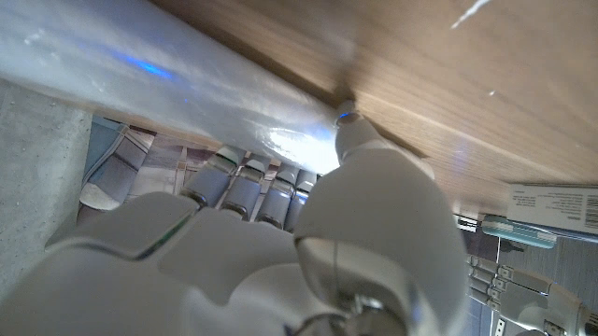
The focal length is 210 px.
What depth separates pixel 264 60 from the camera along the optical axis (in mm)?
94

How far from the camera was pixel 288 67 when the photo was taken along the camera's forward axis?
9.6cm

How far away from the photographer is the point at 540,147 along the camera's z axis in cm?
10.7

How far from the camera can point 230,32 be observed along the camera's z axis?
0.278 ft

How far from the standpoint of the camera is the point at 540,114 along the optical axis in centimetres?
8.2

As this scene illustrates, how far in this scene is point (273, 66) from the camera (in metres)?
0.097

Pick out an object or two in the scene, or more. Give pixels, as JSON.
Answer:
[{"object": "roll", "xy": [178, 78]}]
